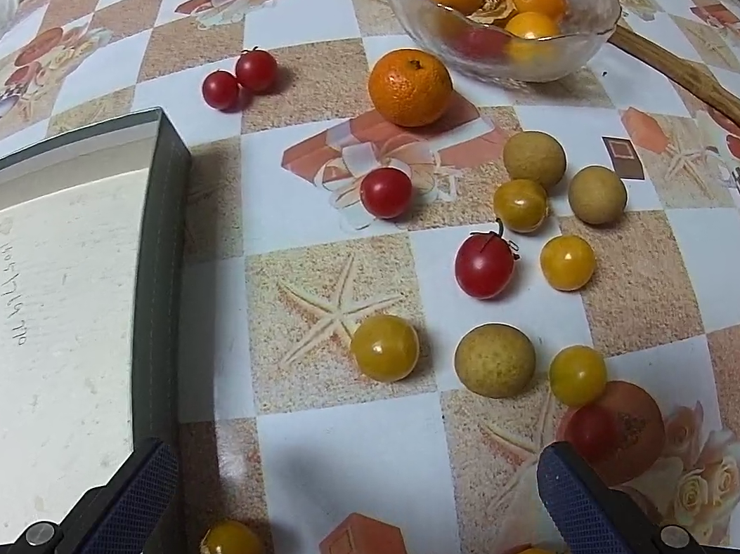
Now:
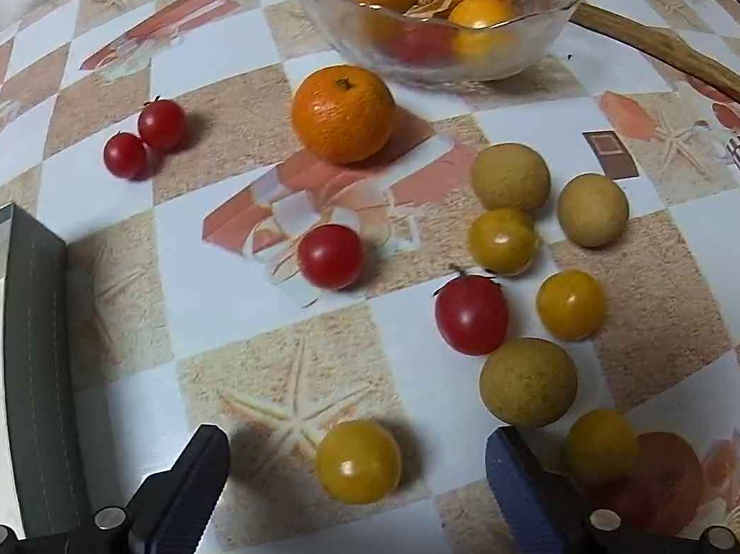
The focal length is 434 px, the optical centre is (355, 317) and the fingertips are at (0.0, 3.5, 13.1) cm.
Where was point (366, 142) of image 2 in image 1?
[425, 112]
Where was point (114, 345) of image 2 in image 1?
[192, 238]
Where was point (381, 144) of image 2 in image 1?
[436, 117]
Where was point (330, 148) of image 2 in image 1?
[396, 112]
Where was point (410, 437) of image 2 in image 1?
[427, 340]
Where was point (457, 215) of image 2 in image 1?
[488, 181]
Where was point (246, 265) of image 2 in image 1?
[315, 191]
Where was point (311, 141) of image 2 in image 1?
[382, 104]
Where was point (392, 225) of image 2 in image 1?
[436, 179]
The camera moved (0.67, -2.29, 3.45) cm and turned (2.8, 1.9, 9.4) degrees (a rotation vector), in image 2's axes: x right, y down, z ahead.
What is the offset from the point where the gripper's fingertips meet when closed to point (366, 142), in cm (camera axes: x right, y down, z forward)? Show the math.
Same point in image 1: (425, 112)
Lens distortion: too large to triangulate
Depth ≈ 13.7 cm
Right of the camera ≈ 0.4 cm
Down from the camera ≈ -5.9 cm
Offset = (right, down, depth) − fingertips = (0.4, -5.9, 13.7) − (0.0, 3.5, 13.1) = (0.4, -9.4, 0.6) cm
Between the fingers? no
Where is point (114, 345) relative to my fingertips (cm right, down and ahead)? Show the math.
Same point in image 1: (192, 238)
Lens distortion: too large to triangulate
Depth ≈ 13.7 cm
Right of the camera ≈ -8.5 cm
Down from the camera ≈ 1.0 cm
Offset = (right, down, depth) − fingertips = (-8.5, 1.0, 13.7) − (0.0, 3.5, 13.1) = (-8.5, -2.5, 0.6) cm
Between the fingers? no
